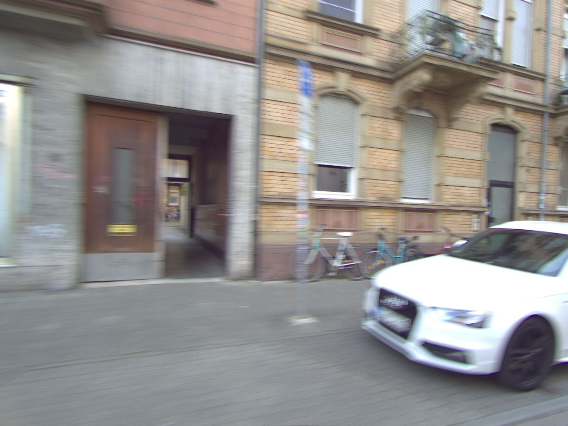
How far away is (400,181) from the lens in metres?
8.19

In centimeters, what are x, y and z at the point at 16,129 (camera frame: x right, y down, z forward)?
(-401, -120, 549)

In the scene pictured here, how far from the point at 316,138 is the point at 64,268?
5.03 meters

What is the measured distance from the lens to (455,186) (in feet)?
28.0

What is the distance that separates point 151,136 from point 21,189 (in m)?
2.08

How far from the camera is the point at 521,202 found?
933 centimetres

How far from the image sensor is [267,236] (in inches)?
271

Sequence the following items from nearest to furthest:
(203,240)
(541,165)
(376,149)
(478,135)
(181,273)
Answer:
1. (181,273)
2. (376,149)
3. (478,135)
4. (541,165)
5. (203,240)

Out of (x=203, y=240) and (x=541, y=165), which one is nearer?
(x=541, y=165)

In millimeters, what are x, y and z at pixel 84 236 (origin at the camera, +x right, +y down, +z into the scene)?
(-3391, 394, 6169)

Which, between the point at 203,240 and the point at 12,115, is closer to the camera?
the point at 12,115

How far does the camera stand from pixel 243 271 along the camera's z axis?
6698 millimetres

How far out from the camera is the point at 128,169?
6.41 metres

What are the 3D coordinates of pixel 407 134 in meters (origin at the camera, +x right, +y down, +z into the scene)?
(2.97, -1.82, 8.26)

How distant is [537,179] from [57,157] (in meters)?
11.4

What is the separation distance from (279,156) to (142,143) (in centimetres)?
249

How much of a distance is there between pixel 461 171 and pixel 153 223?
285 inches

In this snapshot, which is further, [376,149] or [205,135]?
[205,135]

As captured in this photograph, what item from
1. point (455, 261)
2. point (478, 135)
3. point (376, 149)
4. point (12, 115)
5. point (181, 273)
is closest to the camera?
point (455, 261)

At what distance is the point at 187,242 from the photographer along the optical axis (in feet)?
42.1

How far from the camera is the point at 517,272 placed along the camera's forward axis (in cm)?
337

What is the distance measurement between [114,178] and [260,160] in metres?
2.60

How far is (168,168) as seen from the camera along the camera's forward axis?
57.4 feet
